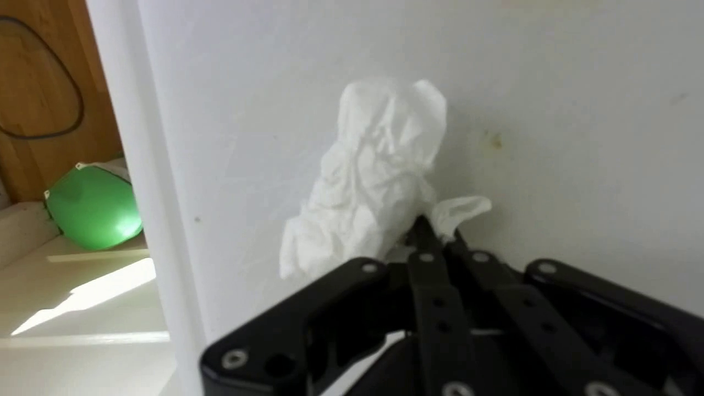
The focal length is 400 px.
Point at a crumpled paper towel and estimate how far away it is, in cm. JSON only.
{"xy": [370, 187], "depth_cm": 14.8}
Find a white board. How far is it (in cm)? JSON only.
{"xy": [577, 187], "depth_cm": 16.6}
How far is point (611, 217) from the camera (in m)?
0.170
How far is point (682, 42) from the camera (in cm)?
14.2
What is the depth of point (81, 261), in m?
1.195
